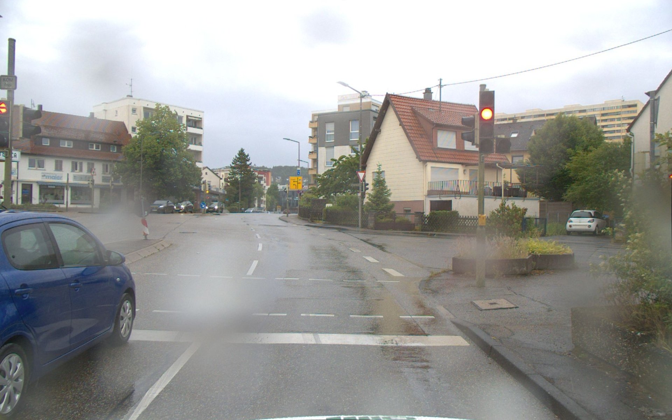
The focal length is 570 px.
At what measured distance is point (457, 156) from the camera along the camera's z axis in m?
39.1

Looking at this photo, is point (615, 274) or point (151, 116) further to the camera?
point (151, 116)

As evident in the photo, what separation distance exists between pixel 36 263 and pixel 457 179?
3586 cm

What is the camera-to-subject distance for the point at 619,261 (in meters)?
5.48

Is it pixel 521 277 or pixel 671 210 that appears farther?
pixel 521 277

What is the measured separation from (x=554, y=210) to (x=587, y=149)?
10.3 m

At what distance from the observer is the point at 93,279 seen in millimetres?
5283

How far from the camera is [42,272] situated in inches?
171

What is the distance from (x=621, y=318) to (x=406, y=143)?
1371 inches

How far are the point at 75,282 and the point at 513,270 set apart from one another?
883 cm

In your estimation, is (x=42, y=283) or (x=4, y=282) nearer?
(x=4, y=282)

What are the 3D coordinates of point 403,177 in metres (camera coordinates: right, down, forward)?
(4.31, -1.93, 39.67)

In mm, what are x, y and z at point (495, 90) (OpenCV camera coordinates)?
(2740, -1978, 10091)

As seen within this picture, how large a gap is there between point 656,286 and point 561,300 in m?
3.65

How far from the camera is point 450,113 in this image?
42.0 meters

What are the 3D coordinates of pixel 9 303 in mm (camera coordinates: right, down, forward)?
(-2247, 624, 3824)

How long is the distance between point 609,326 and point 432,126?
3462cm

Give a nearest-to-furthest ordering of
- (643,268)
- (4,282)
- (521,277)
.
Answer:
(4,282) → (643,268) → (521,277)

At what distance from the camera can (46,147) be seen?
2950 inches

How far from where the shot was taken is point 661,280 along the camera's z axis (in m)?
4.48

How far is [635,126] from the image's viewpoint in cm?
2888

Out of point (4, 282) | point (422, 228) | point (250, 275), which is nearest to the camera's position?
point (4, 282)

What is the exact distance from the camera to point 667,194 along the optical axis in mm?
4459
